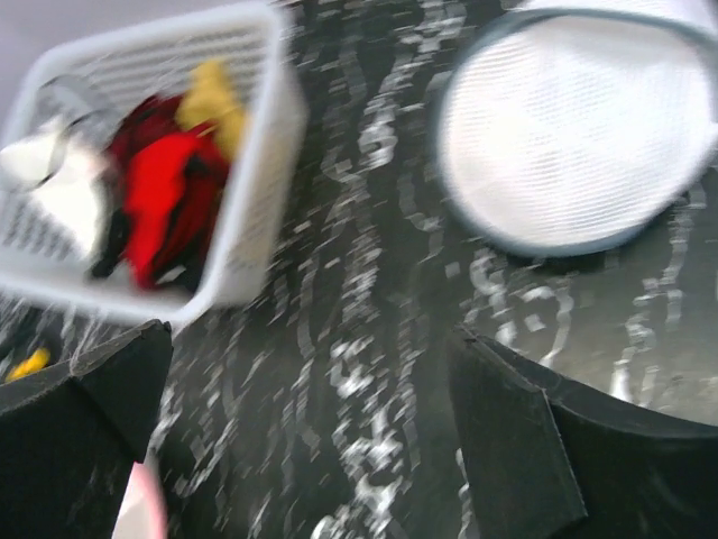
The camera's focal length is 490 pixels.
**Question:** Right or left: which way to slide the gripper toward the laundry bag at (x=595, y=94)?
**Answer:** right

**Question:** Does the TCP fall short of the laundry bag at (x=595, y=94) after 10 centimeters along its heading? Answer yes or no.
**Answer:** yes

